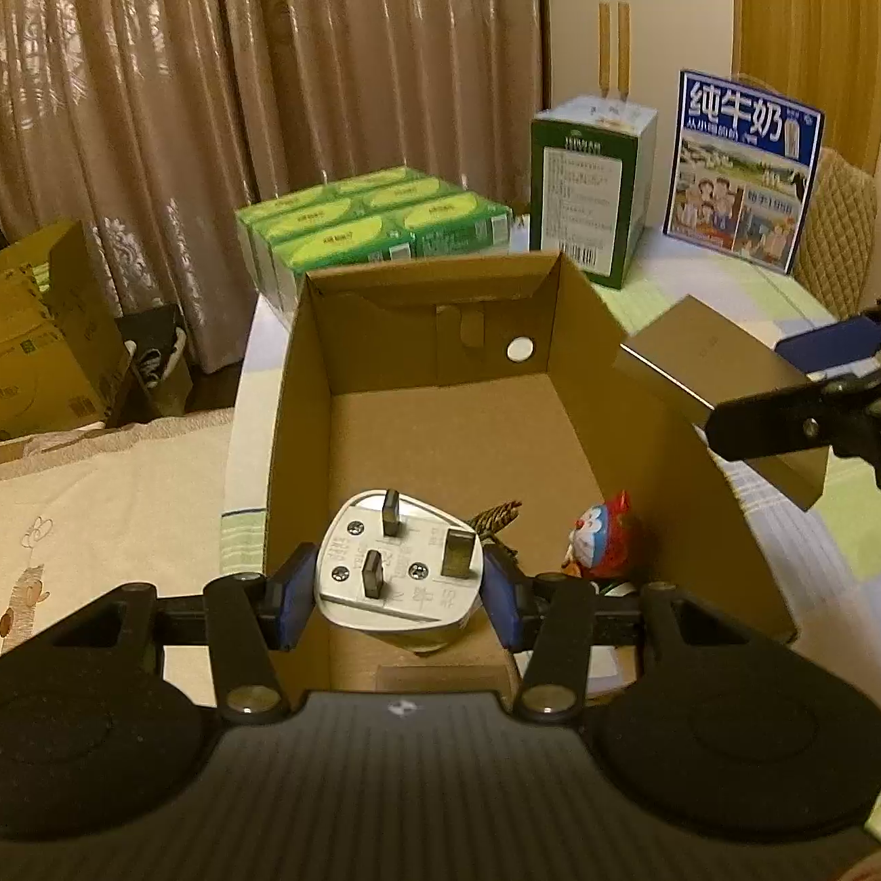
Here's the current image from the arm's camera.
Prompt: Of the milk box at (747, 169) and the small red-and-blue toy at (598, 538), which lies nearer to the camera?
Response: small red-and-blue toy

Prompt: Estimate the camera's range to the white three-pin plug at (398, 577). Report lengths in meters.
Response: 0.140

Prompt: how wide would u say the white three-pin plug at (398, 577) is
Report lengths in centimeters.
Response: 4.8

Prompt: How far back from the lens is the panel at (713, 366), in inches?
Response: 6.4

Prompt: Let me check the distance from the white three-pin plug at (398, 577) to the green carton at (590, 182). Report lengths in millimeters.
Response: 531

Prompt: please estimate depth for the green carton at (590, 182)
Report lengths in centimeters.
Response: 50.0

